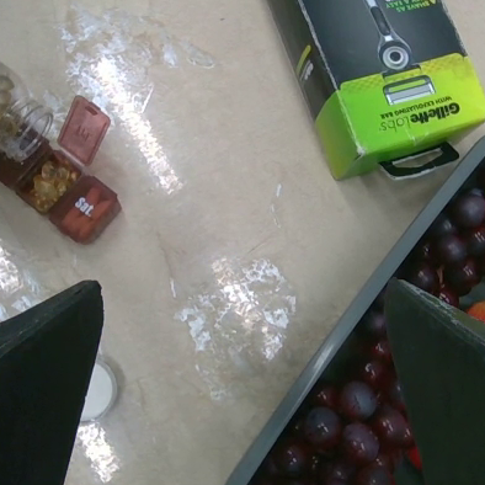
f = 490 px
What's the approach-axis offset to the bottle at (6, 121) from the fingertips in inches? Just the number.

5.8

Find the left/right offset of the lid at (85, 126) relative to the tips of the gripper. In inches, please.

3.9 left

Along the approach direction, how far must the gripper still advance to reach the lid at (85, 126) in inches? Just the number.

6.3

